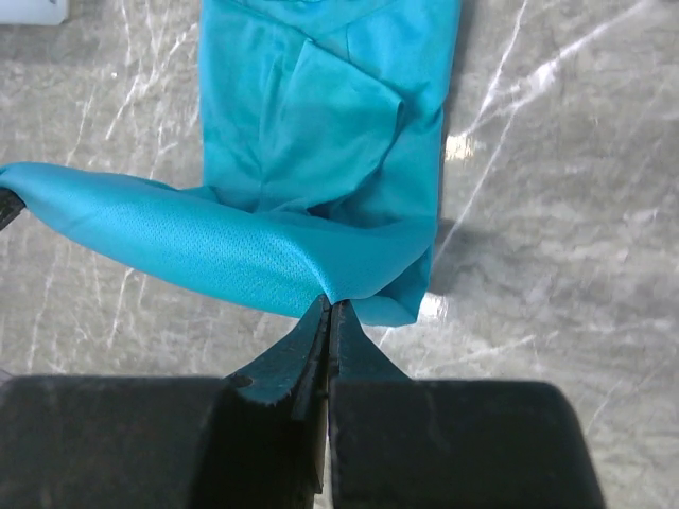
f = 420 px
Q: Estimate depth: the spot at pixel (314, 33). (in millimetres) No need to be exact.
A: Roughly 312 millimetres from the viewpoint.
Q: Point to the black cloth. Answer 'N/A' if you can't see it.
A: N/A
Q: How far is the spot at pixel (451, 130) located from the spot at pixel (452, 66)? (in millimetres) No need to be exact.
A: I'd say 42 millimetres.
Q: Give the pixel coordinates of the shirt. Answer 'N/A' if you can't see it.
A: (318, 138)
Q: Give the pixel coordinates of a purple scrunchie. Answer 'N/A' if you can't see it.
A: N/A
